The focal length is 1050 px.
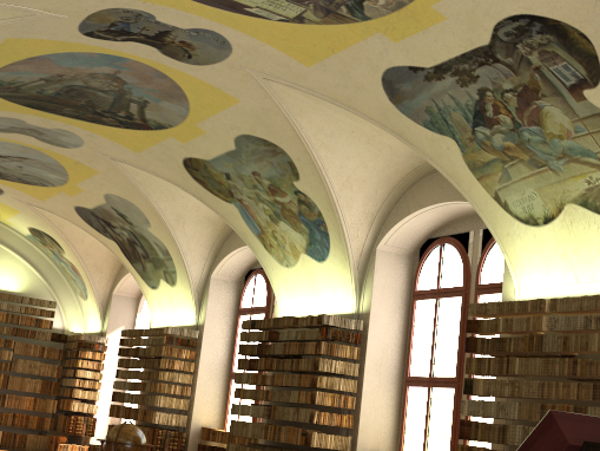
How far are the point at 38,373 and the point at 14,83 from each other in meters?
16.3

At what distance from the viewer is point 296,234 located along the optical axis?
21.5 meters

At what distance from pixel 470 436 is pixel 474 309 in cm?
183

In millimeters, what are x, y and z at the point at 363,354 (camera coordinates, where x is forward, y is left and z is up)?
(19941, -1200, -2439)

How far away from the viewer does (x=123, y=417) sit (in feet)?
91.9

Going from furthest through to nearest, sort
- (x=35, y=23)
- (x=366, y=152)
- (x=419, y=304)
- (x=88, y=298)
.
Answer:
(x=88, y=298)
(x=419, y=304)
(x=366, y=152)
(x=35, y=23)

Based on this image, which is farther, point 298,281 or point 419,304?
point 298,281

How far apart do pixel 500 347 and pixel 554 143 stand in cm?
298

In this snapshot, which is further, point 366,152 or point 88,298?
point 88,298

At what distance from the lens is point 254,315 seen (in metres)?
26.5

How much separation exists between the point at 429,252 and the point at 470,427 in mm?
5437

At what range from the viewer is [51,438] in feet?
108

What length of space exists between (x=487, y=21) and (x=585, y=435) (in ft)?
26.5

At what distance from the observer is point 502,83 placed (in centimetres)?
1426

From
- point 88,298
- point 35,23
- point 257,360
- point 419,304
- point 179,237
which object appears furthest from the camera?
point 88,298

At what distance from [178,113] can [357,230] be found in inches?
162

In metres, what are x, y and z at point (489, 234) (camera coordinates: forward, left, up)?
(18.71, -3.37, -0.15)

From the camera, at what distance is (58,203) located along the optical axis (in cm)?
2956

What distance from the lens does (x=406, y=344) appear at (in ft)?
66.7

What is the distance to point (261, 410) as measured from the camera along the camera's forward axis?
21056 mm

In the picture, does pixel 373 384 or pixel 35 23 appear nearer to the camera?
pixel 35 23

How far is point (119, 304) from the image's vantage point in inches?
1340

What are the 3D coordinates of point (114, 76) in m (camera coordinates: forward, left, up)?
(18.79, 3.36, 2.71)
